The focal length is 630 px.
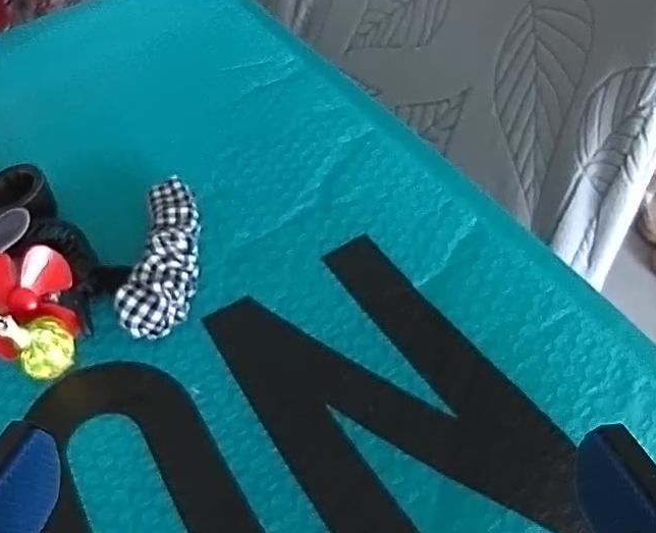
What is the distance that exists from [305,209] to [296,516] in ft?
0.506

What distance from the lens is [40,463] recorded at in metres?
0.103

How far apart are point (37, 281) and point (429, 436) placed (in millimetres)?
174

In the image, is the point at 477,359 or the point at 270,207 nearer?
the point at 477,359

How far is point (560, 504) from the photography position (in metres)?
0.188

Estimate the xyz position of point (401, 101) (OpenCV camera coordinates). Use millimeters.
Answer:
(63, -140, 518)

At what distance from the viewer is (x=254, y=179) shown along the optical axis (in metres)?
0.328

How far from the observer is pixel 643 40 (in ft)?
1.130

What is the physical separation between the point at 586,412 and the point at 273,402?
11.8cm

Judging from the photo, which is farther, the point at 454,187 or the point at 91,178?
the point at 91,178

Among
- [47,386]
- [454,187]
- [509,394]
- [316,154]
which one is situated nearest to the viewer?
[509,394]

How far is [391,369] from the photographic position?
24.1 centimetres

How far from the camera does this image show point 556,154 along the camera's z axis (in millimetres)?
416

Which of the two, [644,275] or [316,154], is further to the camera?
[644,275]

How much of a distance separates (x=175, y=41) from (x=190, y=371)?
0.278 meters

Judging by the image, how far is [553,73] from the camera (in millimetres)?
407

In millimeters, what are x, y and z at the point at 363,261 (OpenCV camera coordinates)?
(16, -2, 281)

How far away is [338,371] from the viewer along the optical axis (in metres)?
0.245

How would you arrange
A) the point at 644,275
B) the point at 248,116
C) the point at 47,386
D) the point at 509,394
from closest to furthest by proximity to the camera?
the point at 509,394 → the point at 47,386 → the point at 248,116 → the point at 644,275

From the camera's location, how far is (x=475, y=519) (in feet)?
0.629

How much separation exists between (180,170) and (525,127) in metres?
0.249

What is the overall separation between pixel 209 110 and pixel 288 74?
0.056 metres

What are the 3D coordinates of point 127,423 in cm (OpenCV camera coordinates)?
(-8.0, 6.3, 23.7)
